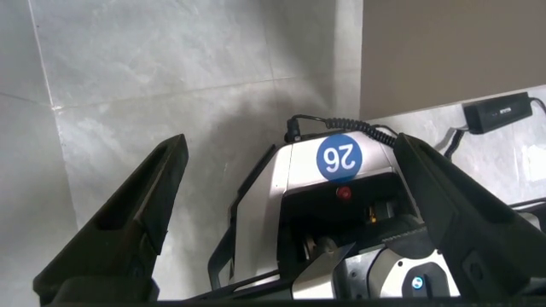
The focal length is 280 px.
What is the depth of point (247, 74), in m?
0.778
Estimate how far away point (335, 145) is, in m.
0.558
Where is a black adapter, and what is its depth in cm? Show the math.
Pixel: (491, 113)
Edge pixels: (465, 120), (529, 106)
Size in pixels = √((529 - 465)² + (120 - 106)²) = 66 px
Real size ≈ 21.5 cm
Depth = focal length × real size / size in pixels = 280 × 21.5 / 66 = 91.2 cm
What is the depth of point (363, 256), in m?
0.357
